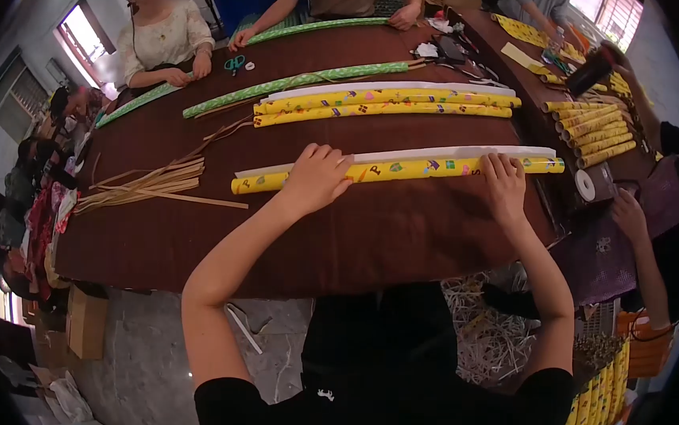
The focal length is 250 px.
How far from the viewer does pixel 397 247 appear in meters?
0.451

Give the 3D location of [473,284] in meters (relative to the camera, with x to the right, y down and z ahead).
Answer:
(0.672, 0.363, 1.054)

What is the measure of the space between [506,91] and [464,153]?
0.353m

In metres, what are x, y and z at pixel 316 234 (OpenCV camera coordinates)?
(-0.044, 0.042, 0.467)

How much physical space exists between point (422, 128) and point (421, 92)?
0.097 m

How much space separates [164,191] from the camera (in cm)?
52.8

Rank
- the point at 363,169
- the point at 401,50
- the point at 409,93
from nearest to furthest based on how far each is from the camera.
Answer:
the point at 363,169, the point at 409,93, the point at 401,50

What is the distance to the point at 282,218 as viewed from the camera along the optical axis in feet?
1.164

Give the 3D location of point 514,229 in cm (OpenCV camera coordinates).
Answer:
(29.1, 3.0, 32.8)

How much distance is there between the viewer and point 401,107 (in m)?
0.538

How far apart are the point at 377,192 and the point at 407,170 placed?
0.095m

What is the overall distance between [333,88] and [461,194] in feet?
1.249

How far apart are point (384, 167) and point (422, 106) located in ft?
0.818

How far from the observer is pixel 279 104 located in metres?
0.531

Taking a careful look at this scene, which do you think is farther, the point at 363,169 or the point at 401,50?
the point at 401,50

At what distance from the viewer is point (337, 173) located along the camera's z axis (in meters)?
0.379

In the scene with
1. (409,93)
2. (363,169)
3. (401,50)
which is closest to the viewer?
(363,169)

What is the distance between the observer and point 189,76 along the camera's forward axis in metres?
0.674

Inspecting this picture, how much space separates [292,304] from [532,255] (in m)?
1.055

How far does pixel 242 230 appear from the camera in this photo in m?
0.326

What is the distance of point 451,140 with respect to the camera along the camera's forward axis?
0.493m
